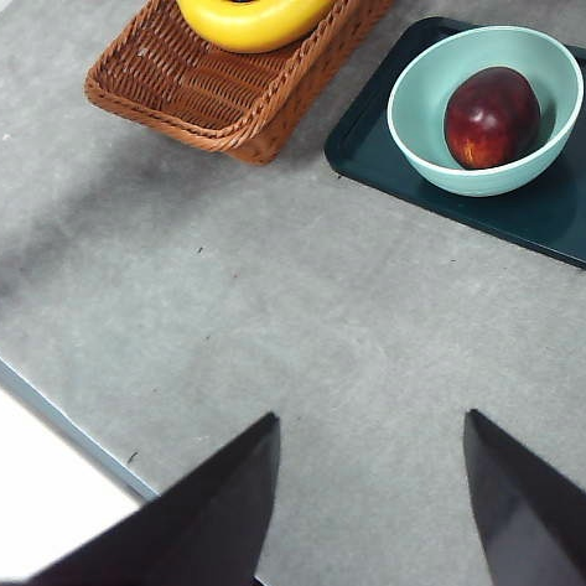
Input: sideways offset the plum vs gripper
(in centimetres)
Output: Best guess: 7.6 centimetres to the right.
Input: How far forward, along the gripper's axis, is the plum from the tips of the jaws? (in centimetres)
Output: I'd say 25.8 centimetres.
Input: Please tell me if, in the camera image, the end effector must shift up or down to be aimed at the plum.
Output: Go up.
